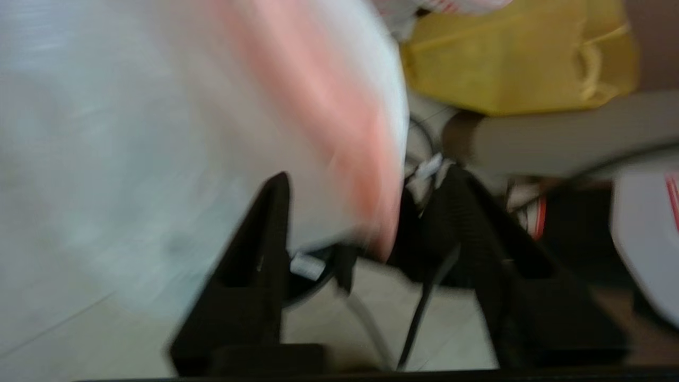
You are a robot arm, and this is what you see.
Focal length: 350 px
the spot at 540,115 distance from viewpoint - 65.3 cm.
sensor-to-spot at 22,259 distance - 45.9 cm.
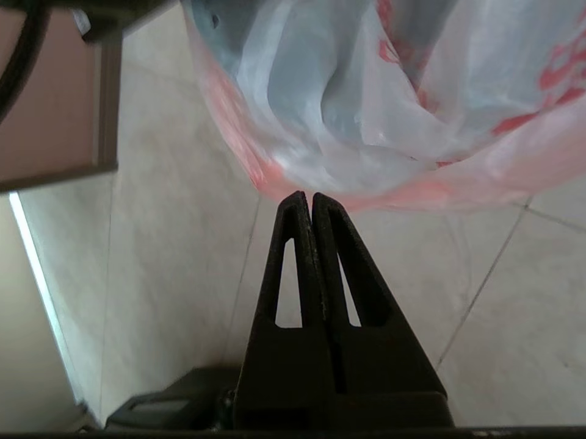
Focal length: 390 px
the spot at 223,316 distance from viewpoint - 65.7 cm.
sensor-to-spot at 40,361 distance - 91.1 cm.
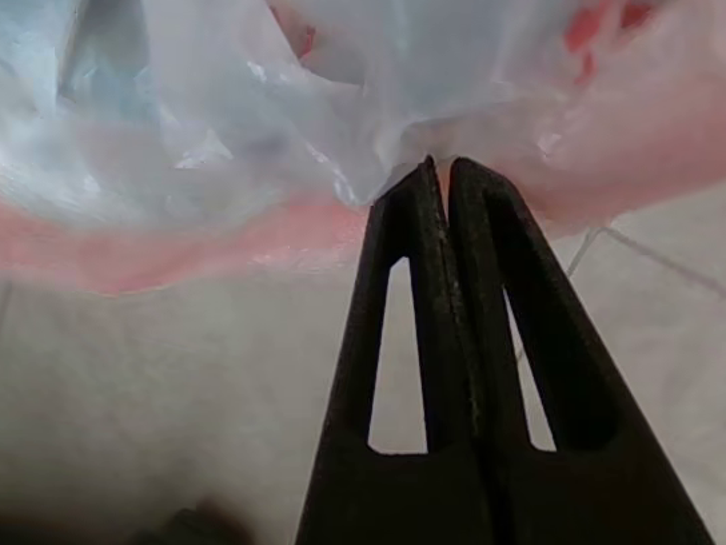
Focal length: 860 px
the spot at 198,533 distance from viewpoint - 54.5 cm.
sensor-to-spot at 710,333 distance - 42.1 cm.
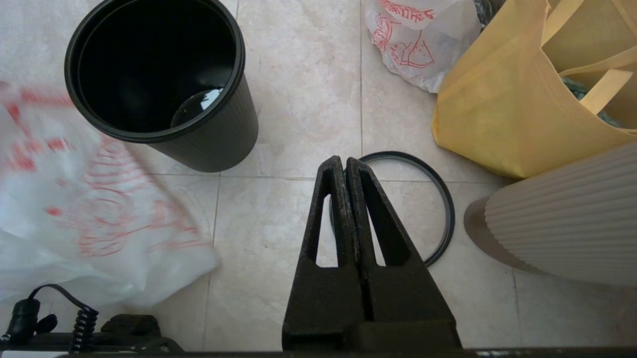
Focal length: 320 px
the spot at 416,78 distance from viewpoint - 68.8 cm.
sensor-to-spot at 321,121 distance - 70.1 cm.
